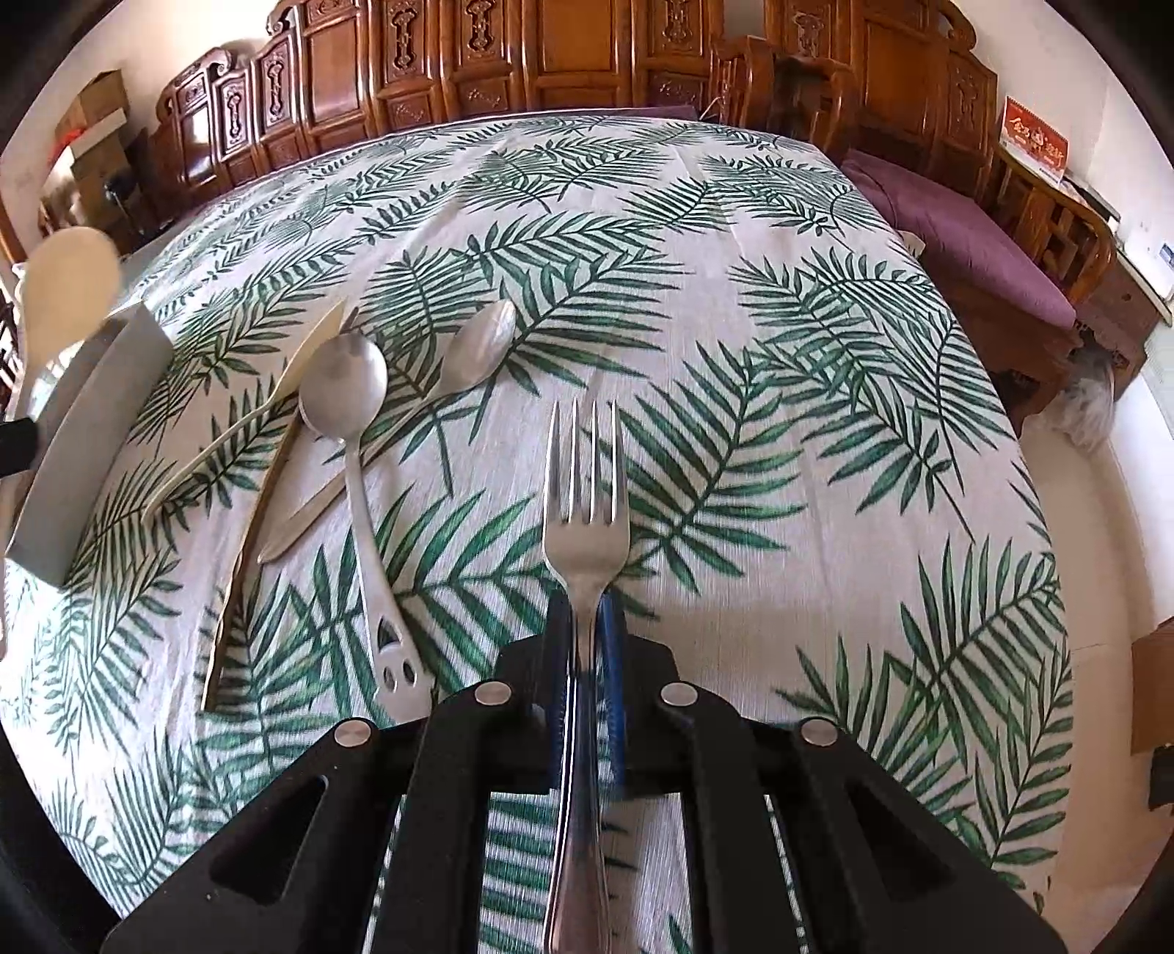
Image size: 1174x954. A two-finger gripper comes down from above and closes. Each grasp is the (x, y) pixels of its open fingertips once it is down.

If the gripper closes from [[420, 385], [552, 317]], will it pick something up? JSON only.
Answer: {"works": false, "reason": "slips"}

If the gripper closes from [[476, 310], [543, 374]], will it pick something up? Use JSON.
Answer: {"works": true}

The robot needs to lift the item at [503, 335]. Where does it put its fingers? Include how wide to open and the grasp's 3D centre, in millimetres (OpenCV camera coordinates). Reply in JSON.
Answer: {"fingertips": [[444, 324], [536, 379]], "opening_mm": 61, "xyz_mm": [-41, -62, 180]}

